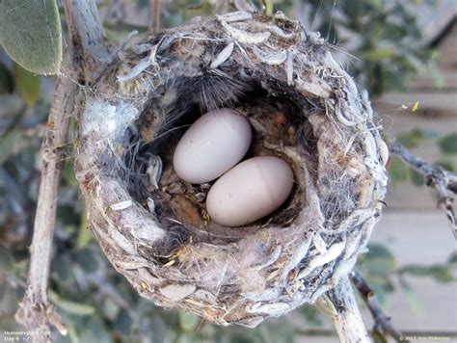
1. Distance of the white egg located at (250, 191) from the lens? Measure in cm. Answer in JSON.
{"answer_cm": 14.2}
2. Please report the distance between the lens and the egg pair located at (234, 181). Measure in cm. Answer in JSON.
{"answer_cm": 14.3}
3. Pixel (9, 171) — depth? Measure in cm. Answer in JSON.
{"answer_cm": 16.2}
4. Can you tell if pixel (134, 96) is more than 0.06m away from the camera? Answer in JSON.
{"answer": true}
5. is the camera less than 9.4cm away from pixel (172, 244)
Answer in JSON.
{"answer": false}
